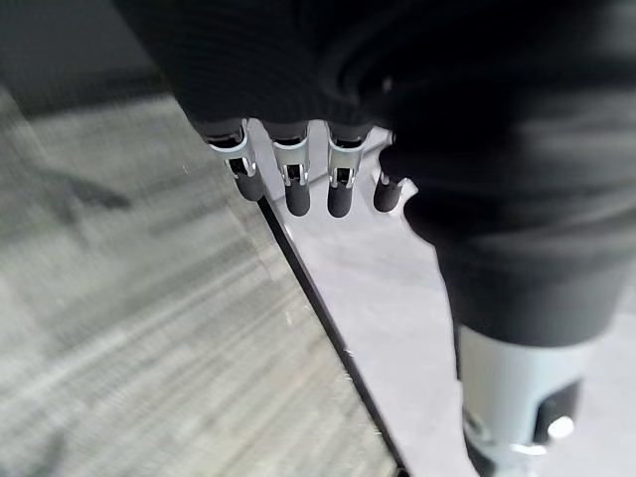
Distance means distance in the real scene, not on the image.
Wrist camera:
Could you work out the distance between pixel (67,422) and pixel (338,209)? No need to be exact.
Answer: About 58 centimetres
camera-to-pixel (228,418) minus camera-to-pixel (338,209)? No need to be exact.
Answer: About 45 centimetres
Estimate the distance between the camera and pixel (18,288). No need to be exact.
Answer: About 46 centimetres
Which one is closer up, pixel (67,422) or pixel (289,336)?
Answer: Pixel (67,422)
